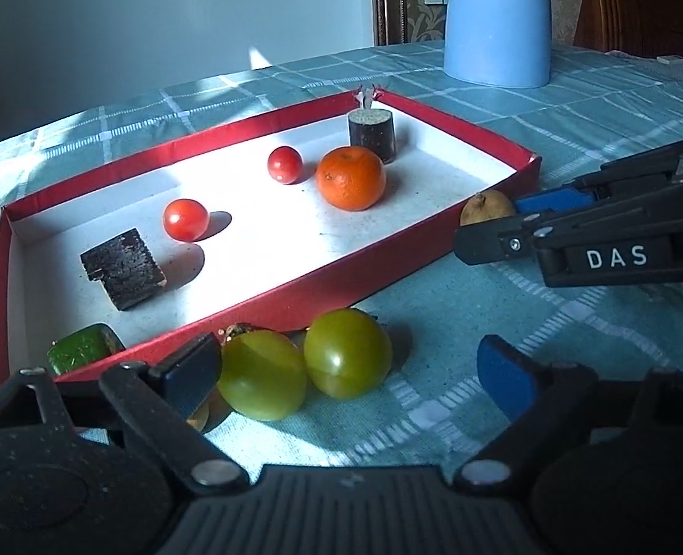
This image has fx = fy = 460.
line length the red tray at 266,298 to the green chunk at 80,346: 7.8 centimetres
distance camera to the red tray at 266,298: 17.9 centimetres
3D dist the small brown fruit at 486,207 to the point at 168,236: 17.6 centimetres
the green chunk at 80,346 depth value: 15.9 centimetres
camera-to-small brown fruit at 486,207 distance: 20.7 centimetres
the point at 632,372 distance from lens: 16.2 centimetres
farther object (the point at 124,311 | the point at 168,236): The point at 168,236
dist the point at 632,372 to the point at 48,322: 28.2 centimetres
